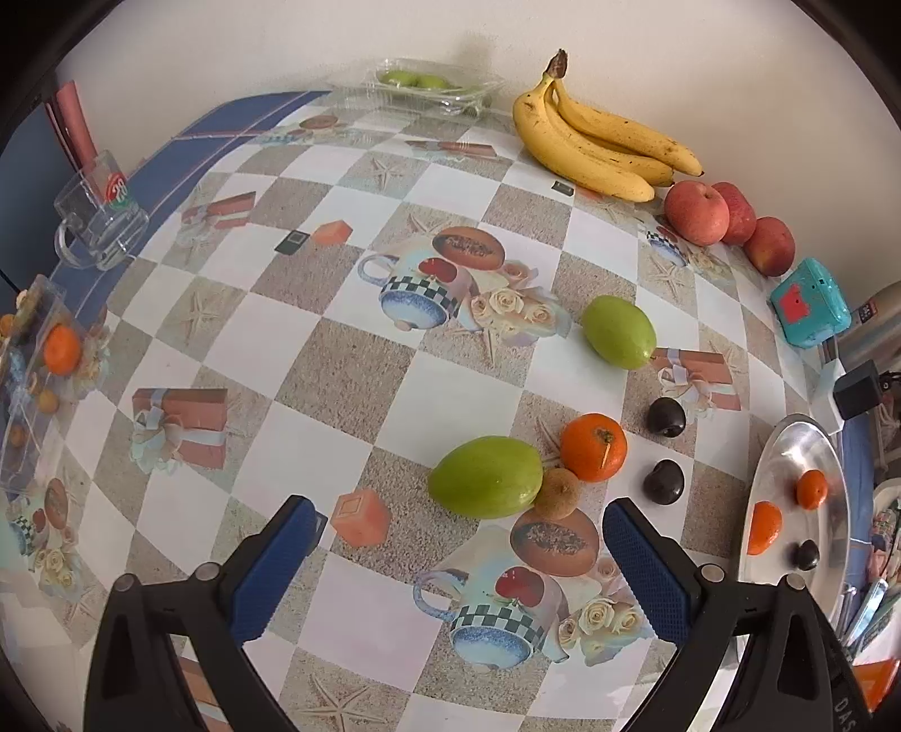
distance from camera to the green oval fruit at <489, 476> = 15 cm
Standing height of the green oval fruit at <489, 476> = 3 cm
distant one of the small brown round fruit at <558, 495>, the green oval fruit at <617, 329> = the green oval fruit
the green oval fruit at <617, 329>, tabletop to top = 3 cm
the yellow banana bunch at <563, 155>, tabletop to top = 5 cm
